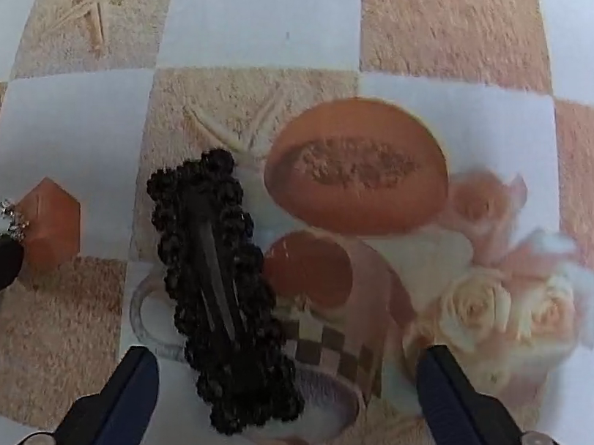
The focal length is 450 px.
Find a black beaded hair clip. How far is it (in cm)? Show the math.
Location: (234, 339)
Endpoints: (182, 163), (257, 425)
Span in pixels = √((257 − 182)² + (425 − 163)²) = 273 px
Physical span ≈ 8.0 cm
Depth = focal length × physical span / span in pixels = 450 × 8.0 / 273 = 13.2 cm
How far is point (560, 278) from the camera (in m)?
0.122
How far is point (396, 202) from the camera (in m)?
0.129
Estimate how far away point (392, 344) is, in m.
0.126
